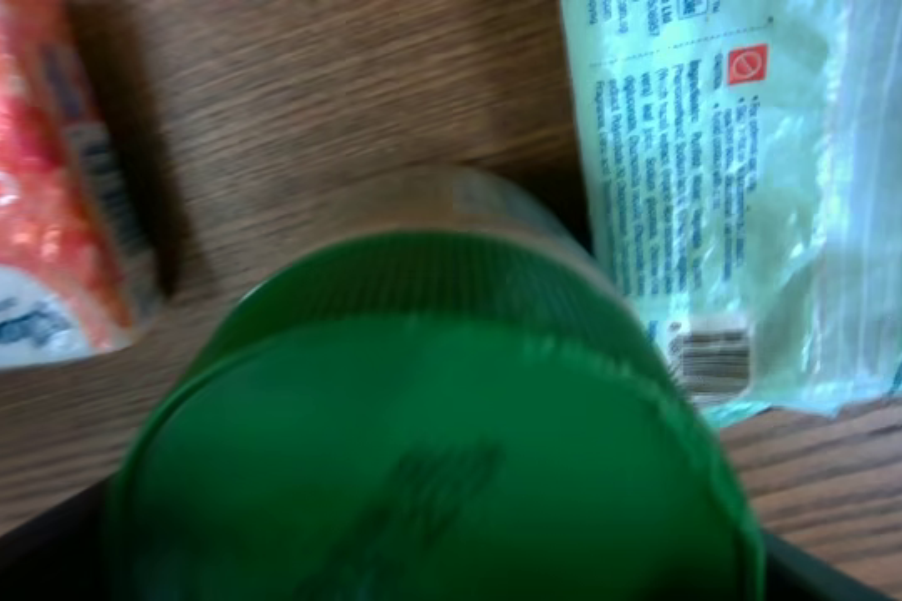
**If the image were rotated 180 degrees in its own plane, which side of the red snack packet at [10, 256] would the teal packet at [754, 101] be on, right or left?**
left

**A robot reported the green-lidded jar at [426, 439] as the more distant object compared with the red snack packet at [10, 256]. Was that report accurate?**
no

**Which side of the red snack packet at [10, 256], left or right, should a spoon go if it must sit between the red snack packet at [10, 256] and the green-lidded jar at [426, 439] in the picture?**
right

**Before grasping, the arm should get the teal packet at [754, 101] into the image centre. Should the camera yaw right or left?**
right

**If the image is covered over from the bottom upward, is the red snack packet at [10, 256] hidden before the green-lidded jar at [426, 439]?**
no

**Using a depth slice that isolates whichever of the red snack packet at [10, 256] and the green-lidded jar at [426, 439] is nearer, would the slice contain the green-lidded jar at [426, 439]?**
yes

